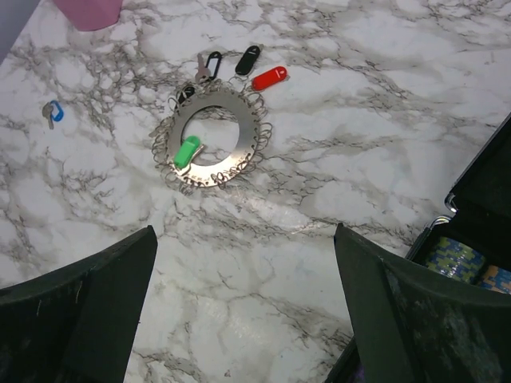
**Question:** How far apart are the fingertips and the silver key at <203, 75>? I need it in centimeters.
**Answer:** 36.4 centimeters

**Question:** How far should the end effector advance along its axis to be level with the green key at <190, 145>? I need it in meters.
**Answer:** 0.239 meters

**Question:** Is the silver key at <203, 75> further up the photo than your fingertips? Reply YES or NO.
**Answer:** YES

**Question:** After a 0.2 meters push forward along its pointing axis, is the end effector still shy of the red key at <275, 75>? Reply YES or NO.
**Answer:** YES

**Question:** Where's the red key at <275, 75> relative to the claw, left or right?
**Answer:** Right

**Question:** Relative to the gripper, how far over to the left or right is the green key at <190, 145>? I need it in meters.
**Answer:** Left 0.082 meters

